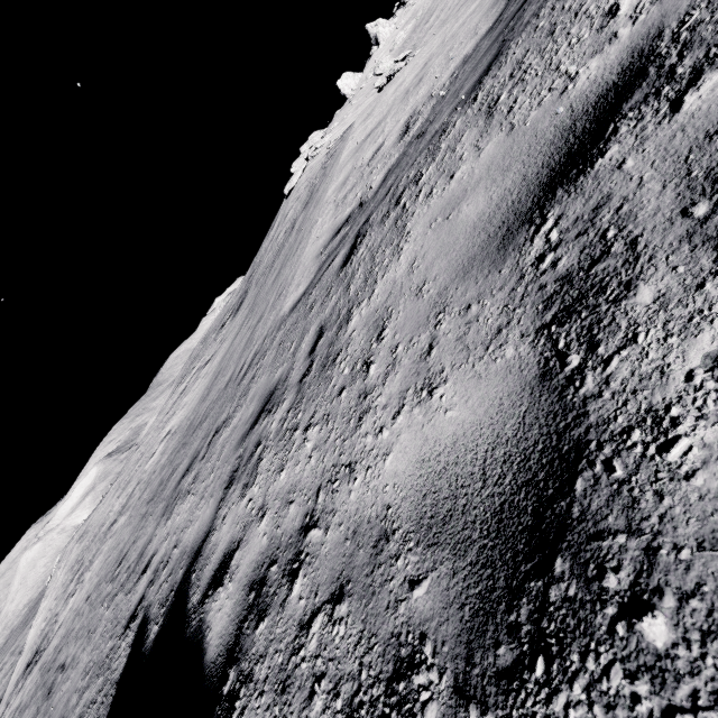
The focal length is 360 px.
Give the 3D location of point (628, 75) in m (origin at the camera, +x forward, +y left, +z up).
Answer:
(1.60, -1.21, 1.27)

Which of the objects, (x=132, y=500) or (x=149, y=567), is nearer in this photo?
(x=149, y=567)

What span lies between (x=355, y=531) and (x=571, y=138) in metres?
2.19

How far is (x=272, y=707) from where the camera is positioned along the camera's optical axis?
162 cm

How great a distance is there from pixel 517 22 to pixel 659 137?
11.3ft

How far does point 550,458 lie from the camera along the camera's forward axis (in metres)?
1.11

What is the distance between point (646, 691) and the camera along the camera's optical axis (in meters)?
0.71

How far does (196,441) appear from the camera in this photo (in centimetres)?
883

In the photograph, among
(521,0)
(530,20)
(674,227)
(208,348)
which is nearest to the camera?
(674,227)

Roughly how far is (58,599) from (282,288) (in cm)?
2203

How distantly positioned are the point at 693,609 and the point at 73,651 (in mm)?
11576

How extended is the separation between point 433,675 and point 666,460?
90 cm

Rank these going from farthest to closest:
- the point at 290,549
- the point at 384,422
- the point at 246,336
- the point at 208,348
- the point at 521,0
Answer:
1. the point at 208,348
2. the point at 246,336
3. the point at 521,0
4. the point at 290,549
5. the point at 384,422

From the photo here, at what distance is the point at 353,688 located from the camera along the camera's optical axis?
1.30 metres

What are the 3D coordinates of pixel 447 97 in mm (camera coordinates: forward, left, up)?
(5430, -1332, 3962)

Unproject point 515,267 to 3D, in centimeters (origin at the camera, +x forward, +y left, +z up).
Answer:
(166, -72, 42)

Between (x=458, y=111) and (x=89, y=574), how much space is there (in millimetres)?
19790

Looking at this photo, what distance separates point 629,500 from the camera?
0.89 m

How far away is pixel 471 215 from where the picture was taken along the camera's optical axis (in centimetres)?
223

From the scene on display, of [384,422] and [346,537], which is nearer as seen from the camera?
[346,537]

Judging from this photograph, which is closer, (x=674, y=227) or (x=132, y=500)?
(x=674, y=227)

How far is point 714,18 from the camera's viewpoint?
1349mm

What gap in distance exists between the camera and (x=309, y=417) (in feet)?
9.92
